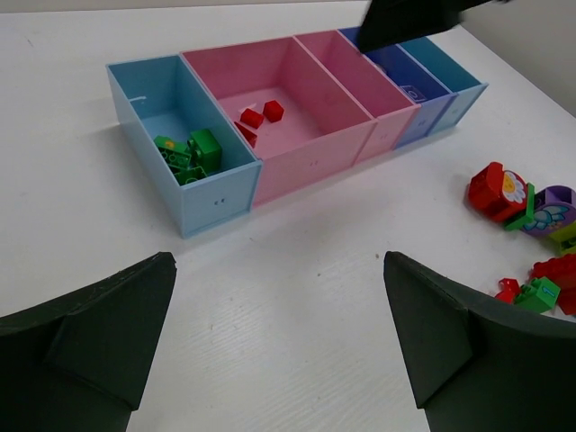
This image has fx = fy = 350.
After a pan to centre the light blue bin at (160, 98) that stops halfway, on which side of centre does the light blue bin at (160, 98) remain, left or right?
left

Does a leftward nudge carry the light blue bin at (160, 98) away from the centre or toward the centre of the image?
away from the centre

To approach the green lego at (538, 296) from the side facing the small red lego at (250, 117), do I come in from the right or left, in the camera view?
left

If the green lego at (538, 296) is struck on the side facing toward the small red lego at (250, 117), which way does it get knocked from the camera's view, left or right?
right

